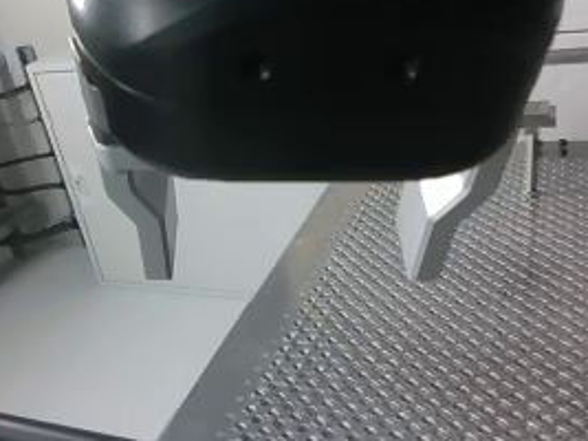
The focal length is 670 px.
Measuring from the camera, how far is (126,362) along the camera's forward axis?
1749 millimetres

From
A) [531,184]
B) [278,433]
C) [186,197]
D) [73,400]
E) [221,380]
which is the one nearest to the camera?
[278,433]

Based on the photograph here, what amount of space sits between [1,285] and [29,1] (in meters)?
0.93

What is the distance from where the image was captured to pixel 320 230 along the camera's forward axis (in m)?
0.80

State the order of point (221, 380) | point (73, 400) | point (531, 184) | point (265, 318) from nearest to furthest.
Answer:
point (221, 380) → point (265, 318) → point (531, 184) → point (73, 400)

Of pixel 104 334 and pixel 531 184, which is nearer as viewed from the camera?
pixel 531 184

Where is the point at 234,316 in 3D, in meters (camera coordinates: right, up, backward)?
(-0.167, -0.270, -1.871)

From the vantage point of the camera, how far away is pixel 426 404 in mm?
532

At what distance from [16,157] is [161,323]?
2.682 ft

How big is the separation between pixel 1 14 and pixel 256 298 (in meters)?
1.71

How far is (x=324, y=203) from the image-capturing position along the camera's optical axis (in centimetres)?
86.7

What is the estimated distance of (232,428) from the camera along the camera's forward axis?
20.99 inches

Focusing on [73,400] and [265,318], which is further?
[73,400]

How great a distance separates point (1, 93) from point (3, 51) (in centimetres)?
13.3

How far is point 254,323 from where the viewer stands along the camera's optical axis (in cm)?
65.5

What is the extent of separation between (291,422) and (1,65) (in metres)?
1.90

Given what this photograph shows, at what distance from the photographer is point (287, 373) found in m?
0.58

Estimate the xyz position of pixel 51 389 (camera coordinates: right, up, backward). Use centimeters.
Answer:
(-62.8, -43.8, -169.0)

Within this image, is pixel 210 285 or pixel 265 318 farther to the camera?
pixel 210 285

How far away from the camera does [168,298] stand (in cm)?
199.7

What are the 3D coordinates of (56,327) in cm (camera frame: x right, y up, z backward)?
(-70.7, -31.8, -193.9)

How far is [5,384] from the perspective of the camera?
1732 millimetres

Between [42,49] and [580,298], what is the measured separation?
5.955 feet
